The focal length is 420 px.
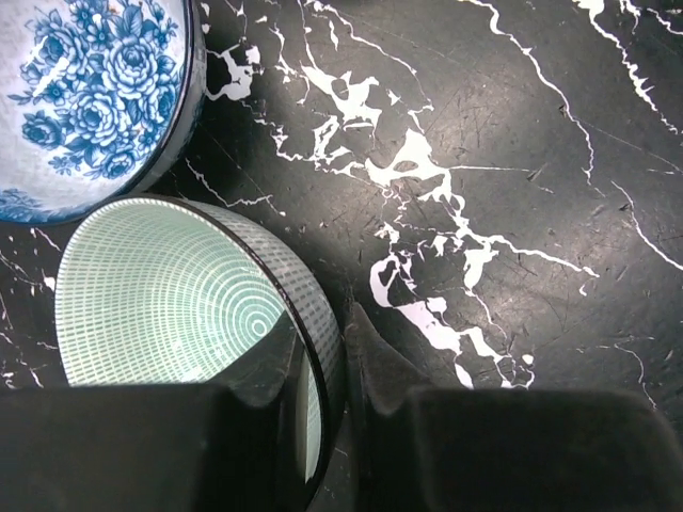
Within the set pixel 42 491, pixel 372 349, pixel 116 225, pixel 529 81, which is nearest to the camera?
pixel 42 491

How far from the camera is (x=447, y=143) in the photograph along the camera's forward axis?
0.560 feet

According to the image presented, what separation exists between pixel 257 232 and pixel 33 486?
102 millimetres

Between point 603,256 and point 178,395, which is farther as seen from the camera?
point 603,256

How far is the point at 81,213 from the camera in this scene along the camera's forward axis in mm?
138

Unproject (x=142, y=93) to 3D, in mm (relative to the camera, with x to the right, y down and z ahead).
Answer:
(-81, -70, 176)

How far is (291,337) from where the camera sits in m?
0.107

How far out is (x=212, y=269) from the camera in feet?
0.551

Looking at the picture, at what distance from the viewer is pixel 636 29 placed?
158 millimetres

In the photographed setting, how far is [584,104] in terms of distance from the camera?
0.532 ft

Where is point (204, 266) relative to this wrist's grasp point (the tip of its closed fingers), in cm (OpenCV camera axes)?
(-5.0, -1.6, 1.8)

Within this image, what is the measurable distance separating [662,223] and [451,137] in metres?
0.088

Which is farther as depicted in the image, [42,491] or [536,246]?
[536,246]

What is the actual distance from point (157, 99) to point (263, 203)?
6.1 cm

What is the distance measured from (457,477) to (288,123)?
170 mm

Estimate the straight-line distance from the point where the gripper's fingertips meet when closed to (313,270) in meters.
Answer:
0.036

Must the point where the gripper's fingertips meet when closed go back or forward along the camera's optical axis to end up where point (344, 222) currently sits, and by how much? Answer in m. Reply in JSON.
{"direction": "forward", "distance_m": 0.030}

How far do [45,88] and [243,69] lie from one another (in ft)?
0.283

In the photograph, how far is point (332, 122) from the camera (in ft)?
0.582

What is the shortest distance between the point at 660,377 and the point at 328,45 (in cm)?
19.1

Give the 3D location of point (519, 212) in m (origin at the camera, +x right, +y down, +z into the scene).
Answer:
(0.075, -0.019, 0.168)

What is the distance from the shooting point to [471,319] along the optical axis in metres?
0.174

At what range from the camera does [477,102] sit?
0.168 m

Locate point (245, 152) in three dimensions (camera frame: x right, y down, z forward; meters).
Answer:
(-0.039, -0.047, 0.184)

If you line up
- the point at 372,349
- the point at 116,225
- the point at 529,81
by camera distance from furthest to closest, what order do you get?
1. the point at 529,81
2. the point at 116,225
3. the point at 372,349

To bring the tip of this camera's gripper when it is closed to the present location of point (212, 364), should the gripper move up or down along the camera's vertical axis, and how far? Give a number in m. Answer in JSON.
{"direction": "down", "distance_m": 0.027}
